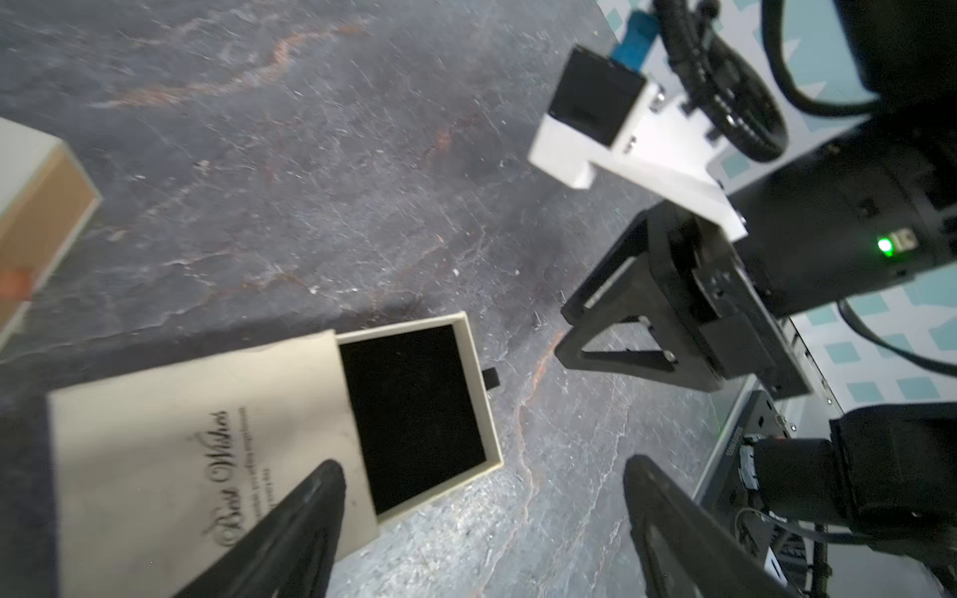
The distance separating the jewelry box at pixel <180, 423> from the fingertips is 100 mm.
